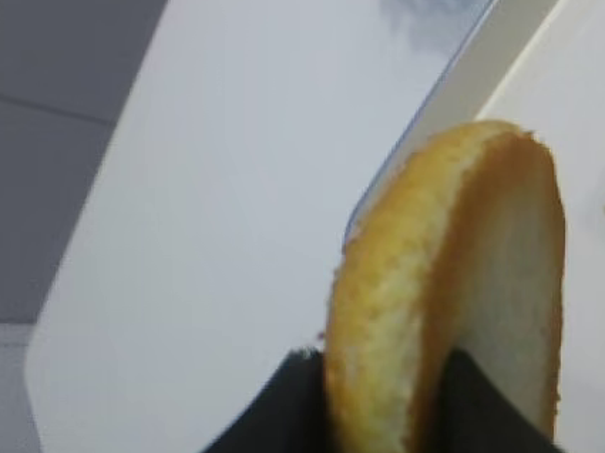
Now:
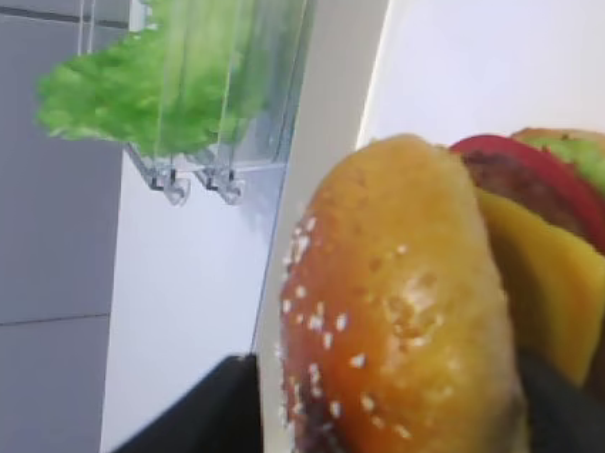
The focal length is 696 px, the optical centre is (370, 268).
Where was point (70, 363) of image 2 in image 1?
[1, 152]
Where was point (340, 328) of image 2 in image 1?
out of view
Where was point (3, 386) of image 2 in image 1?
out of view
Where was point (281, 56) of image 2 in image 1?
out of view
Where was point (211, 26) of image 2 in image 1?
out of view
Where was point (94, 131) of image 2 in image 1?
out of view
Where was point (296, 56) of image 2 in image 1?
out of view
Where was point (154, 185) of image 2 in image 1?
out of view
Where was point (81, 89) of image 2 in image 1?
out of view
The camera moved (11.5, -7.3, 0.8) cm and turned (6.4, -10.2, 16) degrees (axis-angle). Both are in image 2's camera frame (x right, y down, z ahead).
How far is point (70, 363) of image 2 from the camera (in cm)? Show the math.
In image 1: (1, 152)
Lens distortion: small
With the camera's turn undone = (1, 152) rotated by (-6.4, 10.2, -16) degrees = (142, 317)
Parallax in x = 142 - 70 = 72 px
Pixels from centre = 142 - 370 = -228 px
Depth = (focal length * move right - pixels from centre * move ahead) / parallax = (696 * 11.5 - (-228) * 0.8) / 72 = (8004 - (-182.4)) / 72 = 8186.4 / 72 = 113.7 cm
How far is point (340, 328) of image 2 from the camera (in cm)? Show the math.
In image 1: out of view, so can't triangulate
Depth: about 11.1 cm
